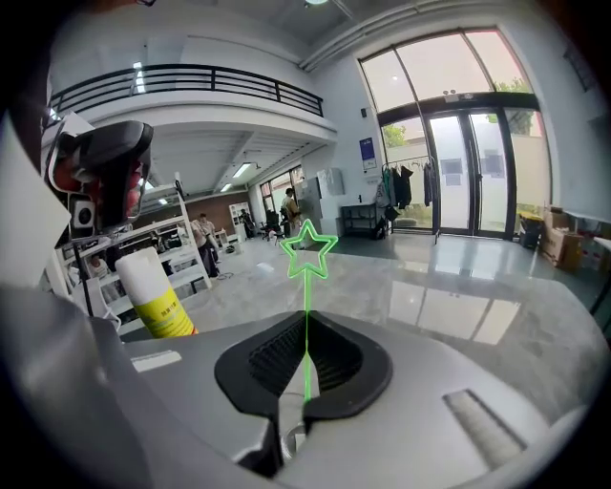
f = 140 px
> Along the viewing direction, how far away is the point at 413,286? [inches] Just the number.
12.6
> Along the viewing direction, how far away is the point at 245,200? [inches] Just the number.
211.1
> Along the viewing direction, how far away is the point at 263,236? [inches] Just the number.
217.9
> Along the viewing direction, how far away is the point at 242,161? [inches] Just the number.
131.3
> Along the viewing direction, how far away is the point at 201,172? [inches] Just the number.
135.5
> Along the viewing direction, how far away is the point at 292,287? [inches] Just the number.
17.4
